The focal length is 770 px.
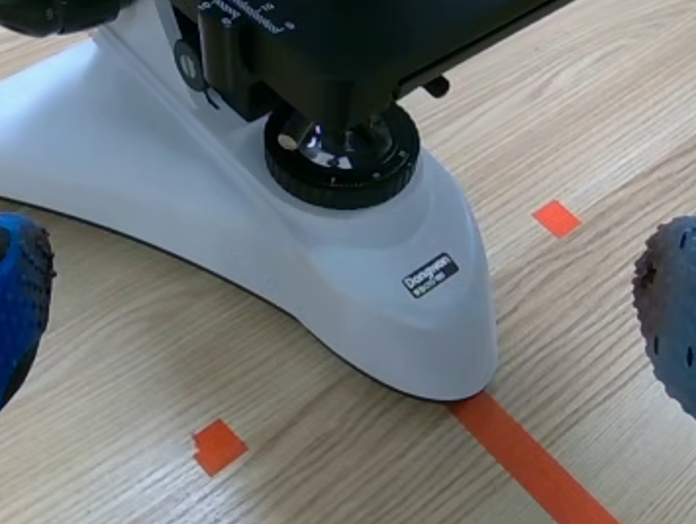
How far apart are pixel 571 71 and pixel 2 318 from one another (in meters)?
0.443

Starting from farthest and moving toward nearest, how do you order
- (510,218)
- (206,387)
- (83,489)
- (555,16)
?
1. (555,16)
2. (510,218)
3. (206,387)
4. (83,489)

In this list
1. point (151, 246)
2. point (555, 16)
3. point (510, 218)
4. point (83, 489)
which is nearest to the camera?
point (83, 489)

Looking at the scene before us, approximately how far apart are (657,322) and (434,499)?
213 mm

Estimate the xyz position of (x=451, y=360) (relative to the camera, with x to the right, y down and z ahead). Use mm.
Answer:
(41, 39, 312)

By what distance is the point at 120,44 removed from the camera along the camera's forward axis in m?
0.324

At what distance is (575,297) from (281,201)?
157mm

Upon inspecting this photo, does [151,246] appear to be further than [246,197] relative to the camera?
Yes

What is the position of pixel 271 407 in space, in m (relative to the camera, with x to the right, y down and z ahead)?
(-0.033, 0.061, 0.326)

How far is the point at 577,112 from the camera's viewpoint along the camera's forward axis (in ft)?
1.510

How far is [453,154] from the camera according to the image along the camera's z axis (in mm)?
430

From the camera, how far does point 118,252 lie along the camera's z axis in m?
0.369

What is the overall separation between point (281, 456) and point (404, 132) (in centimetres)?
14.0

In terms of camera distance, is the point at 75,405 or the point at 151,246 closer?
the point at 75,405

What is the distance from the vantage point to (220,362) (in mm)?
337

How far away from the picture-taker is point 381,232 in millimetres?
308

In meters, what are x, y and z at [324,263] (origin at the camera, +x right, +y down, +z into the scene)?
(-0.010, 0.001, 0.301)

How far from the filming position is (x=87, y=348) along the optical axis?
33.5cm

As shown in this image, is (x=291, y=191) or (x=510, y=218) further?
(x=510, y=218)

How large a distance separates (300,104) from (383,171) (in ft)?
0.347

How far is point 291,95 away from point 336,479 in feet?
0.555

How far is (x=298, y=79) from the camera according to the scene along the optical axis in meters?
0.196

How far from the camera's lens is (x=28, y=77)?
371 mm
